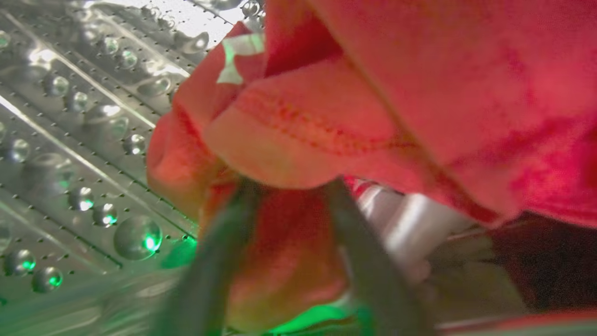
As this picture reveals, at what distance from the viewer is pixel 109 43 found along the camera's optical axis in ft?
0.528

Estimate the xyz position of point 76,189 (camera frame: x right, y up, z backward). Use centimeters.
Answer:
(-13.7, -1.8, -13.8)

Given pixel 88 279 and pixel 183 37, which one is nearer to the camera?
pixel 88 279

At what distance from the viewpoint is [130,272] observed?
0.138 meters

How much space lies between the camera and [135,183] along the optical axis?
0.489ft

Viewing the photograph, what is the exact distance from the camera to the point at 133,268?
0.458 ft

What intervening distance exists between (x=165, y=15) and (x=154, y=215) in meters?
0.150

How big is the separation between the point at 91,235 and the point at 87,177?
0.036 metres

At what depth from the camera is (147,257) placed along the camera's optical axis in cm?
14.3

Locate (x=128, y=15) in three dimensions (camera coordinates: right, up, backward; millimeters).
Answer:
(-127, 109, -167)

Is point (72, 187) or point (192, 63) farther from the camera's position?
point (192, 63)

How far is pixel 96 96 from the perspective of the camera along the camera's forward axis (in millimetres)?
152

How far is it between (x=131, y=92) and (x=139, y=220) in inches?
3.49

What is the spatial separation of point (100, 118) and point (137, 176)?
0.153 ft

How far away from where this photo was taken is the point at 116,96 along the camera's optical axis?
0.156m

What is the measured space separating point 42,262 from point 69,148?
0.226 ft

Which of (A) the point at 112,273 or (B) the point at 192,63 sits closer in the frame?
(A) the point at 112,273

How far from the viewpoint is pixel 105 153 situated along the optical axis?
14.7 centimetres

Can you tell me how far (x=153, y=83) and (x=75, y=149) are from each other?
0.214 feet

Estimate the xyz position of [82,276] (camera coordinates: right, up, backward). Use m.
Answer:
(-0.126, -0.068, -0.129)

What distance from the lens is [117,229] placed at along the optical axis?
0.141m
